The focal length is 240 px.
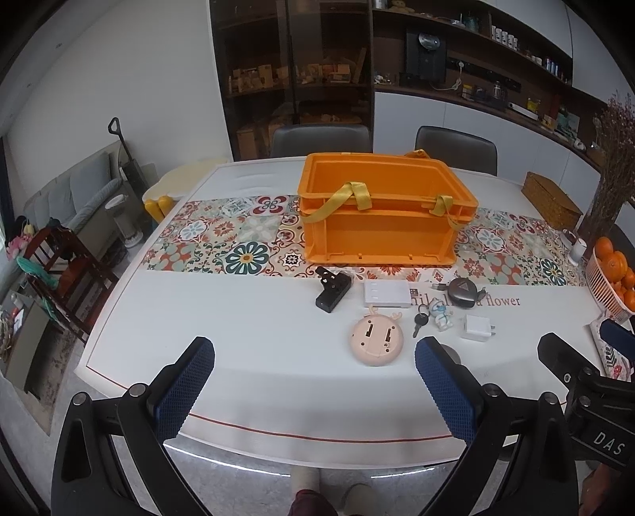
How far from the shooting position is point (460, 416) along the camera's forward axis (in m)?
0.062

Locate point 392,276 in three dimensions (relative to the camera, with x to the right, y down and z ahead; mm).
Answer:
(137, 12, 418)

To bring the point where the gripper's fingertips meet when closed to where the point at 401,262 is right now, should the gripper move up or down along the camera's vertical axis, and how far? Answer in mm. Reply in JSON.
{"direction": "up", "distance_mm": 47}

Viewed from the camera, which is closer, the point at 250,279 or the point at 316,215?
the point at 316,215

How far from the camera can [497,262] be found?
0.423m

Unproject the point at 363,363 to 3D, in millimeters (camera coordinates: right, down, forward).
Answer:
(67, 128, 314)

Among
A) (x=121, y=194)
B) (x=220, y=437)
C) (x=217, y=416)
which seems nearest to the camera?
(x=220, y=437)

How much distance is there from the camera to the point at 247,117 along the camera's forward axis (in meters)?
1.306

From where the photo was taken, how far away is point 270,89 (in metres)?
1.091

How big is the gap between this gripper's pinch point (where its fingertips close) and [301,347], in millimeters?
220

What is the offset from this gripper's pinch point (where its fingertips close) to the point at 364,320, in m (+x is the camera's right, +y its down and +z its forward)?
(0.068, 0.034, 0.190)

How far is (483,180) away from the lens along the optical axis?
71.5 cm

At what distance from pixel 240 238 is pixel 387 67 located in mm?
1385

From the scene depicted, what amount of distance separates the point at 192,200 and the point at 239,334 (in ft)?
1.711

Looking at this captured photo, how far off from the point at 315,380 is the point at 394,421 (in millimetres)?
120

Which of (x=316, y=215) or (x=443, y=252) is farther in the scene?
(x=443, y=252)

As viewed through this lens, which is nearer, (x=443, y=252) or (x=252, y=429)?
(x=252, y=429)

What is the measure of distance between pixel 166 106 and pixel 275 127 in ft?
3.203

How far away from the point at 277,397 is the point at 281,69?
59.50 inches

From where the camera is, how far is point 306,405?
27.6cm

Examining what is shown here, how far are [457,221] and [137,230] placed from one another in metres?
2.118

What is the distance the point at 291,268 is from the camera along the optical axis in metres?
0.445

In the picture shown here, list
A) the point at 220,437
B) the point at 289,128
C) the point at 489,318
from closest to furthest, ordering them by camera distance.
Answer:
the point at 220,437 < the point at 489,318 < the point at 289,128

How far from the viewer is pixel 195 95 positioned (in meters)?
1.278

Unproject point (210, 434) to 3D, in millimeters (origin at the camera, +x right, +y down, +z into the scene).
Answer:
(-137, 215, 245)

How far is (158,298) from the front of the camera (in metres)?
0.408

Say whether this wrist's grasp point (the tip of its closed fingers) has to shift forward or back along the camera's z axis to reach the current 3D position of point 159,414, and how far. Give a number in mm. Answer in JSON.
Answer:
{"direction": "back", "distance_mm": 72}
